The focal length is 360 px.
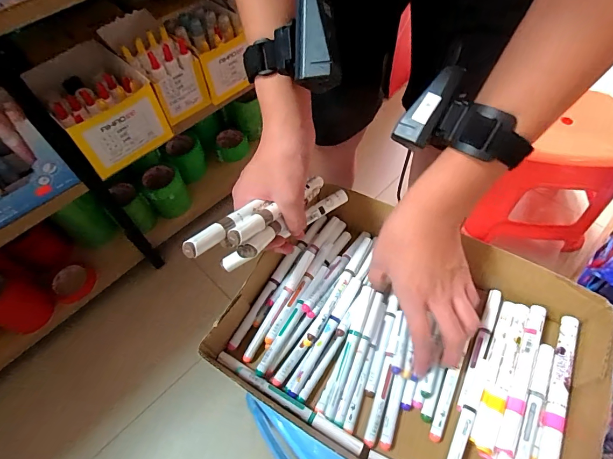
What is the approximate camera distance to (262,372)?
365mm

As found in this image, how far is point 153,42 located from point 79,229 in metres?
0.442

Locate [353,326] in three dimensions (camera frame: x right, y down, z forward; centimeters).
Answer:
(4.7, 10.0, 37.6)

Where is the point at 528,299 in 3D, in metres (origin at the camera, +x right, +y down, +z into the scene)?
(0.237, 0.075, 0.399)

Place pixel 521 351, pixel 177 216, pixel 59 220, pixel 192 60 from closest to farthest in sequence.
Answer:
pixel 521 351, pixel 192 60, pixel 59 220, pixel 177 216

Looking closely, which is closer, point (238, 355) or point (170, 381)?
point (238, 355)

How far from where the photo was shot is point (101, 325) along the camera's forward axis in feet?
2.634

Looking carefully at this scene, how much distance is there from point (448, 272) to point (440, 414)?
135 mm

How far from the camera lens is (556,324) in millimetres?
384

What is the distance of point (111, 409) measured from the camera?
761mm

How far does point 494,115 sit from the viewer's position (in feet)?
0.894

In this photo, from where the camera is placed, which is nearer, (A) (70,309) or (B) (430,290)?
(B) (430,290)

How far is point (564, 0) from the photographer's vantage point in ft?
0.763

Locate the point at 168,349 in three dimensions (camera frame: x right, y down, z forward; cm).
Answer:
(-32.3, 27.9, 83.4)

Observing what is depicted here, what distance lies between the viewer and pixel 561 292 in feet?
1.203

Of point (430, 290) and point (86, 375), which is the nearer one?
point (430, 290)

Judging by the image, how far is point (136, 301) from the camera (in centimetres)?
84.9

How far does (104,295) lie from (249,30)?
73.7cm

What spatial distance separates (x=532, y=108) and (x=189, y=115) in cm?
61.8

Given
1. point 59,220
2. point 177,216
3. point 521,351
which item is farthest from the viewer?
point 177,216

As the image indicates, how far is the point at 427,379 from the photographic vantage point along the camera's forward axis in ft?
1.163

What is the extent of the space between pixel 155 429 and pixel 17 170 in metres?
0.549

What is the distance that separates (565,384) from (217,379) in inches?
25.23
